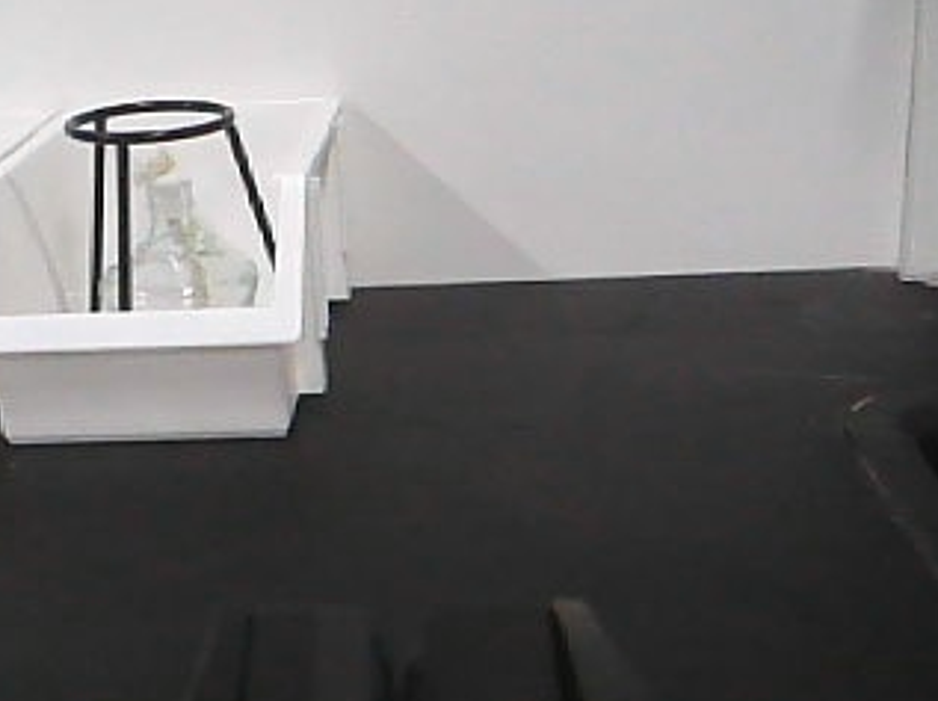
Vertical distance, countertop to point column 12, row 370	1.5 inches
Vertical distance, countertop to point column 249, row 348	2.0 inches
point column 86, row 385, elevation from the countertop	1.2 inches
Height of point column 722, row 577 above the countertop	0.0 inches
